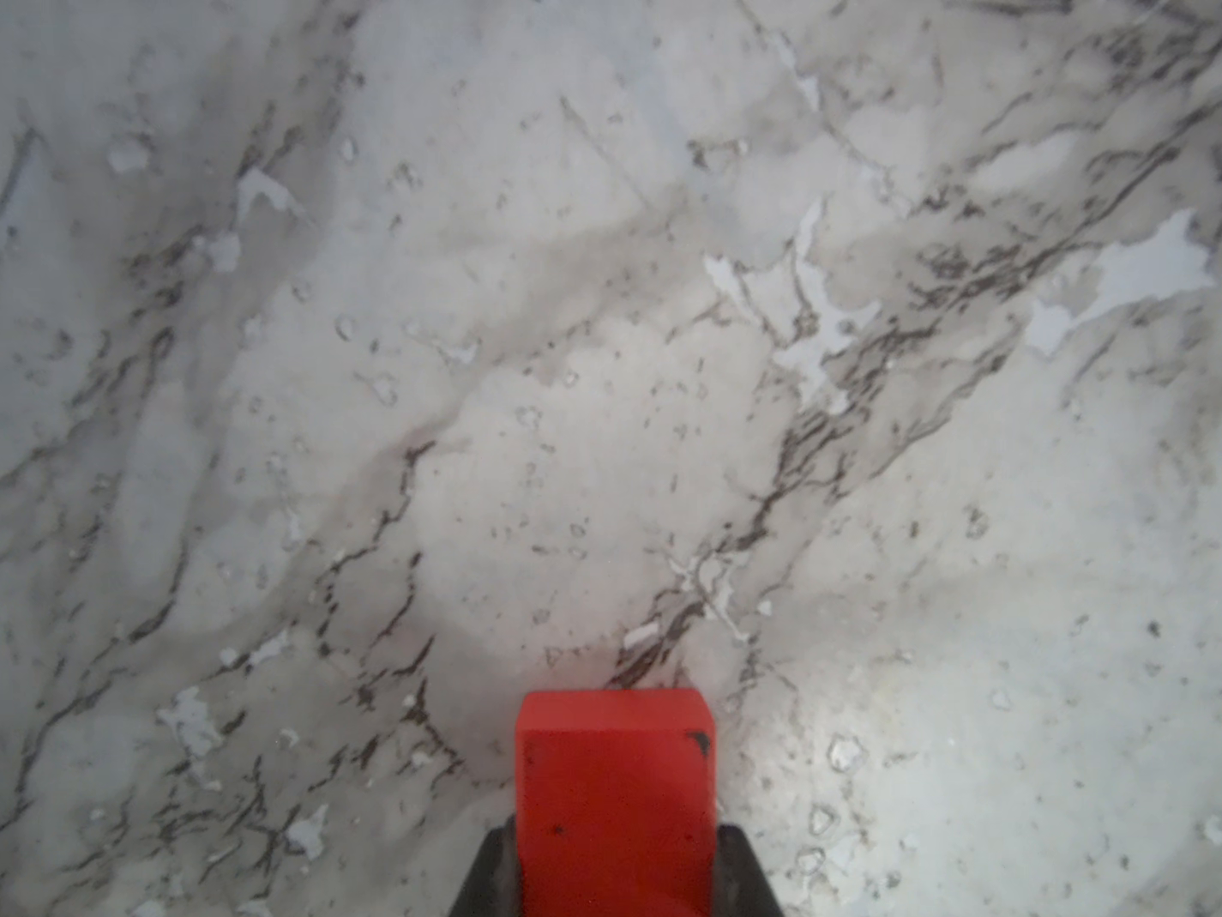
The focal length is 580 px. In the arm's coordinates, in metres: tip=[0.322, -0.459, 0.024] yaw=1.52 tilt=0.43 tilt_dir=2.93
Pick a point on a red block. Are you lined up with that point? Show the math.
Red block: pixel (616, 752)
Where the gripper would land: (598, 850)
Offset right in the image ~ 0.002 m
Offset up in the image ~ 0.021 m
Image right, in the arm's axes = (cos(yaw), sin(yaw)) = (cos(1.52), sin(1.52)) = (0.051, 0.999)
Image up, in the arm's axes = (-sin(yaw), cos(yaw)) = (-0.999, 0.051)
Move = offset right * image right + offset up * image up = 0.002 * (0.051, 0.999) + 0.021 * (-0.999, 0.051) = (-0.021, 0.003) m
Goal = tip + move = (0.322, -0.459) + (-0.021, 0.003) = (0.301, -0.456) m
Length of the move = sqrt((-0.021)**2 + 0.003**2) = 0.021 m
Lined up (within 0.02 m)? 0.021 >= 0.02, so no
